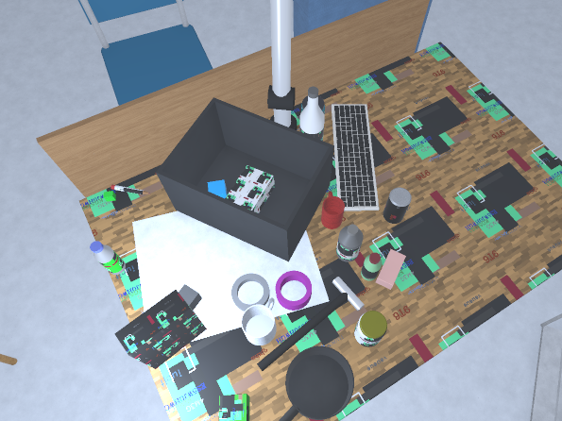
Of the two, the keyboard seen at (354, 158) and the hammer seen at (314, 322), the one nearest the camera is the hammer.
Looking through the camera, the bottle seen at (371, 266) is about 4.0 feet away.
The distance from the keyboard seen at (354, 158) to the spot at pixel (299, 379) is 2.4 feet.
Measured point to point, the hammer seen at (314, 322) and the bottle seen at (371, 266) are 0.7 feet apart.
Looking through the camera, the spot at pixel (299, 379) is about 3.8 feet away.
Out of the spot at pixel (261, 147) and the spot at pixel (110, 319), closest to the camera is the spot at pixel (261, 147).
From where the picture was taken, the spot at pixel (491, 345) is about 6.1 feet away.
